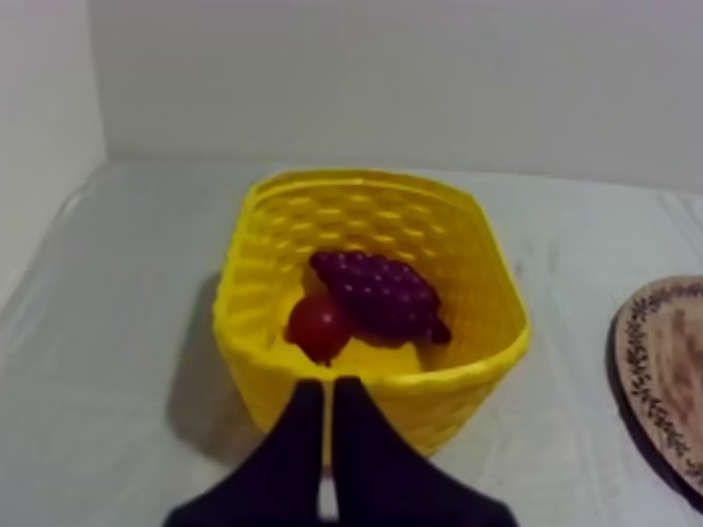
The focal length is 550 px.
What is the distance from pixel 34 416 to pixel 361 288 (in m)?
0.284

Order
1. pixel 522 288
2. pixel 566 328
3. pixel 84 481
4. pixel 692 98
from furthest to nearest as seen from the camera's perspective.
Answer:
1. pixel 692 98
2. pixel 522 288
3. pixel 566 328
4. pixel 84 481

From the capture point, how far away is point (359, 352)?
1.401 feet

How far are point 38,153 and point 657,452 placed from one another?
26.29 inches

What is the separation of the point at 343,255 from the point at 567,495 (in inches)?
10.37

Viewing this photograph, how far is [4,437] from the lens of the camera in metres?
0.343

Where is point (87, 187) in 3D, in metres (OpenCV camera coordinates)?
(-0.348, -0.103, 0.655)

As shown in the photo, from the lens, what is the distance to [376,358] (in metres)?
0.422

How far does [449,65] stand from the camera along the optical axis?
63.9 centimetres

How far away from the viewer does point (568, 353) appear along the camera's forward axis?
0.435 m

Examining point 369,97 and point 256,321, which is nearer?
point 256,321

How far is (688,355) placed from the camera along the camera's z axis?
0.421 m

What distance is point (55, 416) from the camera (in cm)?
36.5

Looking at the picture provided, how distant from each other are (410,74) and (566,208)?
0.834ft

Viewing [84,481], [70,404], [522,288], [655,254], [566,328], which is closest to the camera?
[84,481]

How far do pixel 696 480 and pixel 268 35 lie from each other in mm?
645

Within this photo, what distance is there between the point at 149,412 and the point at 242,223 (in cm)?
15.9

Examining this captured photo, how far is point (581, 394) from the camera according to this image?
15.62 inches

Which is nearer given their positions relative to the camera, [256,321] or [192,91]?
[256,321]

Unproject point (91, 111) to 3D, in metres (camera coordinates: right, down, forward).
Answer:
(-0.351, -0.210, 0.659)

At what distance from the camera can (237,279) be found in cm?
36.2

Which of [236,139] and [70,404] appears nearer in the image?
[70,404]

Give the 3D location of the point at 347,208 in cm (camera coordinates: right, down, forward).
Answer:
(-0.4, -4.8, 46.6)
